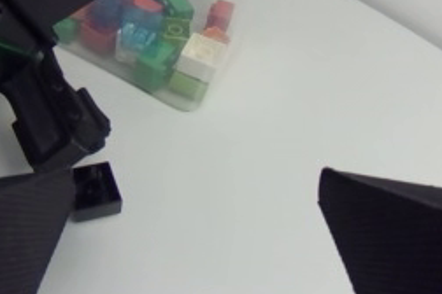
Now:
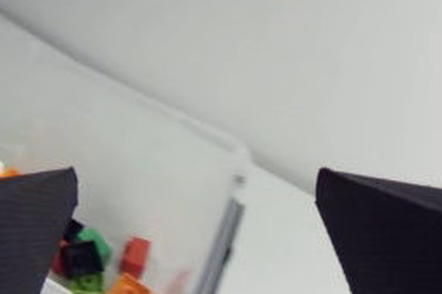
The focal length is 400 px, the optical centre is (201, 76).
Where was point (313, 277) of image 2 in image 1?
[387, 68]
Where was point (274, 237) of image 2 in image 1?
[347, 32]
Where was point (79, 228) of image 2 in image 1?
out of view
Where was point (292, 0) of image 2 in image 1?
out of view
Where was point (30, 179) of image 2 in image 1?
on the gripper
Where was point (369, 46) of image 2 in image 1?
out of view
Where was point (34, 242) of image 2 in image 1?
on the gripper
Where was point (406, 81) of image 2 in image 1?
out of view
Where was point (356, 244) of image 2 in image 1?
on the gripper
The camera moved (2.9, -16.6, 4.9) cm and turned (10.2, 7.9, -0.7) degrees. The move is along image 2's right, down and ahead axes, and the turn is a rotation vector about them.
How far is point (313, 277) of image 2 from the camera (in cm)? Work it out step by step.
Match in image 1: (387, 68)
Lens distortion: too large to triangulate
Estimated depth: about 42.2 cm
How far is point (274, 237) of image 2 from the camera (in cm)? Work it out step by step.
Match in image 1: (347, 32)
Lens distortion: too large to triangulate
Estimated depth: about 46.3 cm
